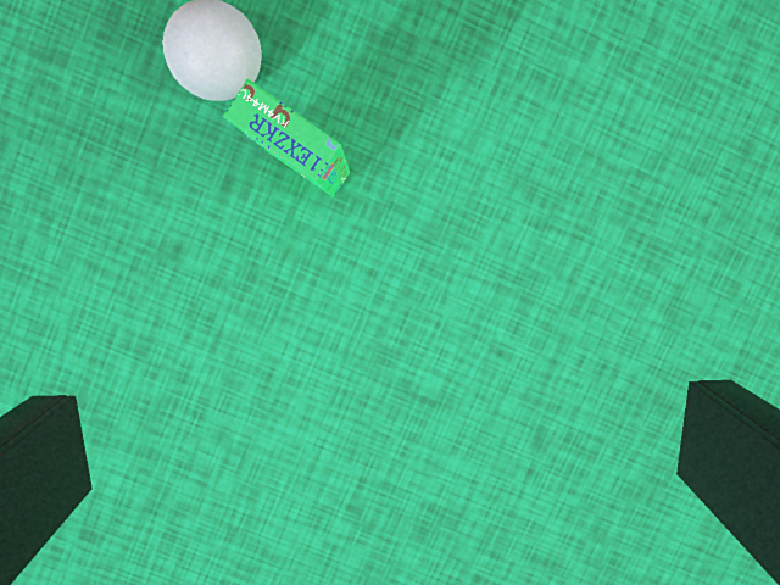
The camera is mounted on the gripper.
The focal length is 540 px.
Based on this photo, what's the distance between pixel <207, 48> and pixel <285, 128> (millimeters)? 77
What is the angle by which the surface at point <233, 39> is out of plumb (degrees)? 51
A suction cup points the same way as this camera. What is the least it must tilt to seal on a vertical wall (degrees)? 83
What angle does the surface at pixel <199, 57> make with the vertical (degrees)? 66
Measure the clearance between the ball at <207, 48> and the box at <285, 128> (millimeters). 22
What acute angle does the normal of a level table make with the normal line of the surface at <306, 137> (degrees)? 0
